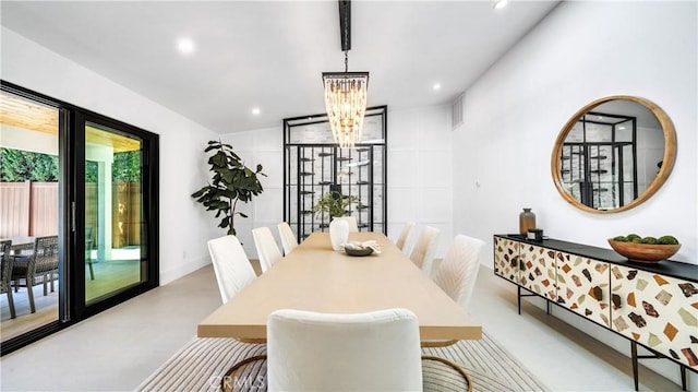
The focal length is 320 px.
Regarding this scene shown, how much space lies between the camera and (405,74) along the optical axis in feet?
15.4

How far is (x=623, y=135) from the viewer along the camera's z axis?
257cm

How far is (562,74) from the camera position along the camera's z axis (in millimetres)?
3230

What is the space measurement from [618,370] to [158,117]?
551 centimetres

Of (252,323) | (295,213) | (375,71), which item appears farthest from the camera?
(295,213)

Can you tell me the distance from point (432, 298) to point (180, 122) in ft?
16.1

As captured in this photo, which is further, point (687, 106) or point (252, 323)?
point (687, 106)

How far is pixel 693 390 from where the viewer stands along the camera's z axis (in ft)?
6.49

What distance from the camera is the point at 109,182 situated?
12.0 ft

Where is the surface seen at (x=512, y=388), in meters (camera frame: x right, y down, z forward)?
(1.02, 1.20, 2.00)

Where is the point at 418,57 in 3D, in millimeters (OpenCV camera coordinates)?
(897, -1793, 4141)

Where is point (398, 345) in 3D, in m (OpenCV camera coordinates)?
(0.13, 0.39, 0.83)

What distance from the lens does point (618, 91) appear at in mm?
2568

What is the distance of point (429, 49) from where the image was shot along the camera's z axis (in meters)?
3.96

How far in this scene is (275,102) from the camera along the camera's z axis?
16.6 feet

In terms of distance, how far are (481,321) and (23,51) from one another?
4608mm

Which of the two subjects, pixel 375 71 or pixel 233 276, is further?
pixel 375 71

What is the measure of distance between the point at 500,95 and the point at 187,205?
5.03 m

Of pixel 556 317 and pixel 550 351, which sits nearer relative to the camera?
pixel 550 351

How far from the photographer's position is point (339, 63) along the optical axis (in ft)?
13.0

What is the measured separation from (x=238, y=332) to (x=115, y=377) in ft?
5.79

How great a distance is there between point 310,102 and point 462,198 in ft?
10.7

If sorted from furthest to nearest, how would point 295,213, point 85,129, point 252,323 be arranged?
point 295,213 > point 85,129 > point 252,323
